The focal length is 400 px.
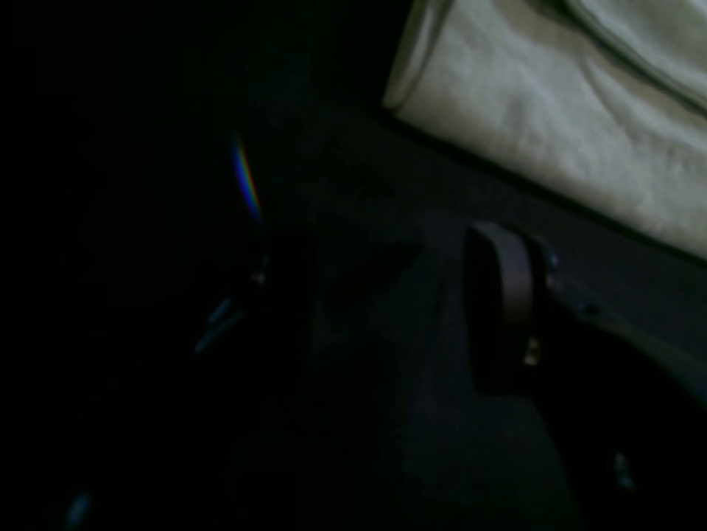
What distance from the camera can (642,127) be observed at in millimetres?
143

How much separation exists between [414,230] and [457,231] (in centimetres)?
1.5

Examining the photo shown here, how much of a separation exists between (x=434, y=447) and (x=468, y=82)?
4.61 inches

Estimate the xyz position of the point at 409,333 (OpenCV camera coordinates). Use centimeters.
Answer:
(1.8, 2.1, 12.4)

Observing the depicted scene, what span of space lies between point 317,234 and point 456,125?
0.056m

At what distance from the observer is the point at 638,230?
0.142 m

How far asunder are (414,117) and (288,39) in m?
0.042

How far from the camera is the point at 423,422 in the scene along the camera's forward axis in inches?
4.91

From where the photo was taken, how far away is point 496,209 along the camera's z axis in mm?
131

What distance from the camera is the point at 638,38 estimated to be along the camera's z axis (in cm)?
14.4

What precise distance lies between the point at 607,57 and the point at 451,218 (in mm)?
90

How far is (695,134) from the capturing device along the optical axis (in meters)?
0.149

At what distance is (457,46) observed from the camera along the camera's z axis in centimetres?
12.5

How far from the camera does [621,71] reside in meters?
0.142

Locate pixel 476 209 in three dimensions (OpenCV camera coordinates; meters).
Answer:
(0.041, -0.019, 0.129)

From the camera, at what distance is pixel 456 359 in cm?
12.7

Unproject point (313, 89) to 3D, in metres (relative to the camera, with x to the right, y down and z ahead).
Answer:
(-0.011, -0.051, 0.119)

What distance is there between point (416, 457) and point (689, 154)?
6.24 inches
